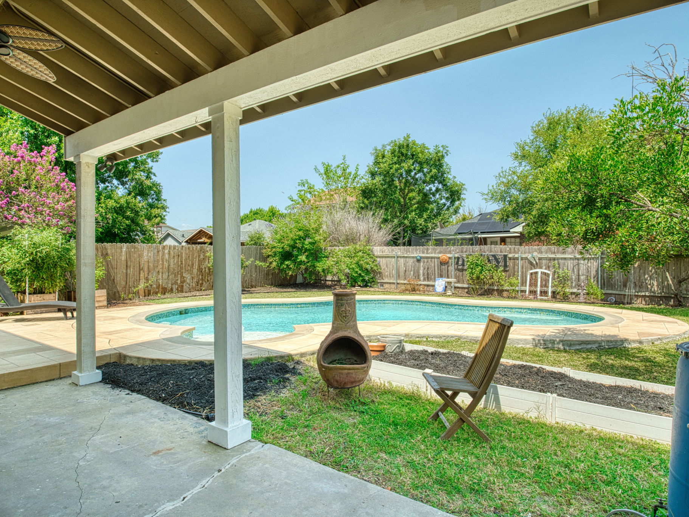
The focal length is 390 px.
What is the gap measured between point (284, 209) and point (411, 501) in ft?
60.2

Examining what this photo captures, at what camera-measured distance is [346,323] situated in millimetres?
3684

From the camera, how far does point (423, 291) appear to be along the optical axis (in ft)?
47.1

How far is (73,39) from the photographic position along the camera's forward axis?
2.68 metres

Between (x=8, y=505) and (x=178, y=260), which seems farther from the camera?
(x=178, y=260)

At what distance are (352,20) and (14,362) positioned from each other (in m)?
4.95

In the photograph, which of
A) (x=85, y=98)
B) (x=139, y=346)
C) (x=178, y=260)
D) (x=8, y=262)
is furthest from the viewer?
(x=178, y=260)

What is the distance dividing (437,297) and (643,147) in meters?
8.41

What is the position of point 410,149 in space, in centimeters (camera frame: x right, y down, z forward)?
(446, -746, 2667)

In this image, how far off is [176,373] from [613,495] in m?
3.98

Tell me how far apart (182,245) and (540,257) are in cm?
1172

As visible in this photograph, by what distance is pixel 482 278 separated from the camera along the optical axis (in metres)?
13.0

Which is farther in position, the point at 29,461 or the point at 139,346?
the point at 139,346

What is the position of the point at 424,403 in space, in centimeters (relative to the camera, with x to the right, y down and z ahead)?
(74, 134, 362)

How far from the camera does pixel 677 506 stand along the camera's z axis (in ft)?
5.45

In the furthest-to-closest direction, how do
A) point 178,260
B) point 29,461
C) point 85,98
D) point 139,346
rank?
1. point 178,260
2. point 139,346
3. point 85,98
4. point 29,461

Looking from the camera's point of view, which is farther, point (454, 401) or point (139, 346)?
point (139, 346)

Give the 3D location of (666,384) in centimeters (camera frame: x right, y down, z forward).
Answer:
(324, 127, 403)

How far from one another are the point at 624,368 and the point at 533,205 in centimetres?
2001

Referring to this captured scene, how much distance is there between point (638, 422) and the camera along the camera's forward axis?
2.97 m

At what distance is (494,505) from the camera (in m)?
2.15

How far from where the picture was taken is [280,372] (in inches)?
176

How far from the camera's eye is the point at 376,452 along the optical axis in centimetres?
270
